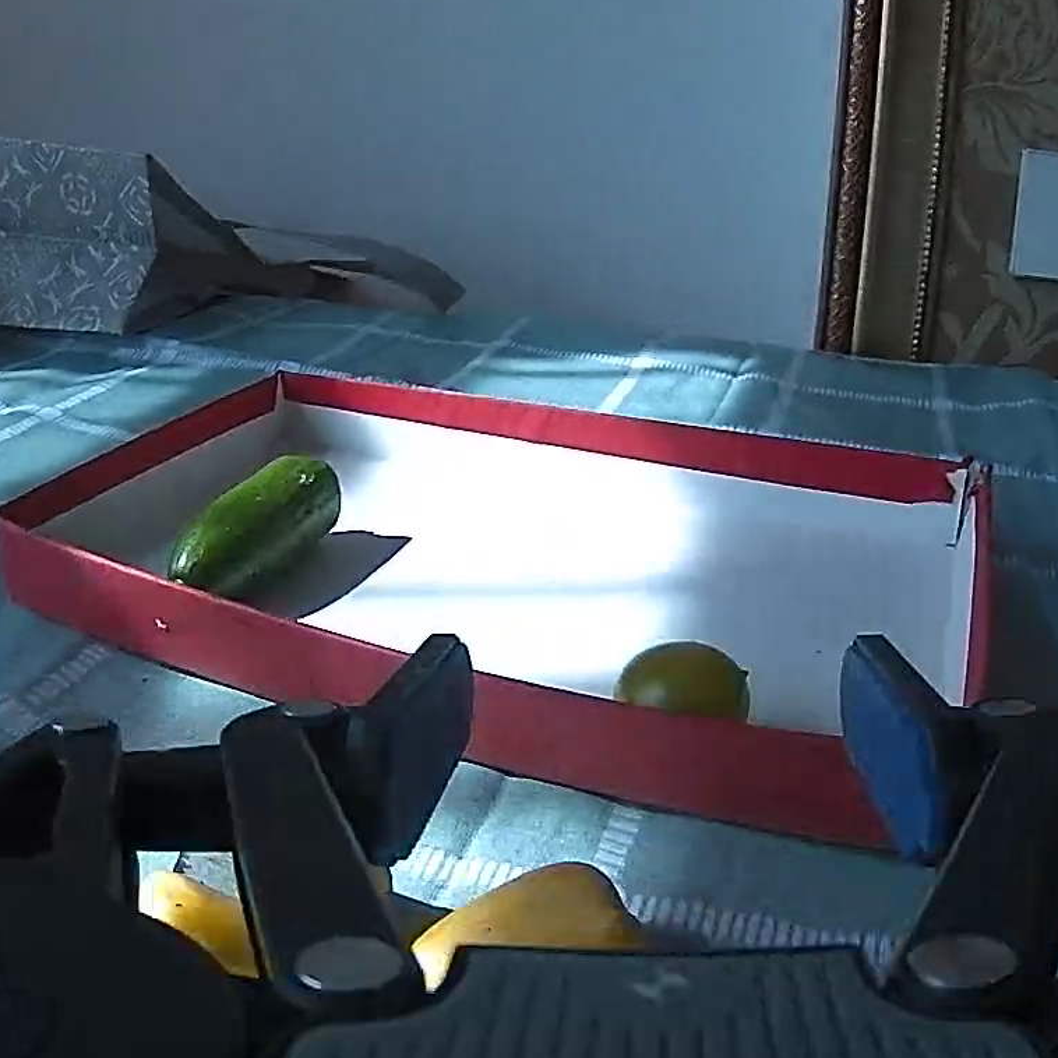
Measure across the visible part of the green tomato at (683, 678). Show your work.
Physical span ≈ 3.4 cm
Edge pixels: (620, 673), (749, 684)
Span in pixels = √((749 - 620)² + (684 - 673)²) = 129 px
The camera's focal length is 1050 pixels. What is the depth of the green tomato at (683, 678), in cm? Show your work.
Distance from the camera = focal length · physical span / span in pixels = 1050 · 3.4 / 129 = 27.7 cm
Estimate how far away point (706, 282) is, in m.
0.782
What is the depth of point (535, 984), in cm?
5.4
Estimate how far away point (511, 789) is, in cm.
26.0
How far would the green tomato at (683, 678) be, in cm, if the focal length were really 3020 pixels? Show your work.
Distance from the camera = focal length · physical span / span in pixels = 3020 · 3.4 / 129 = 79.6 cm
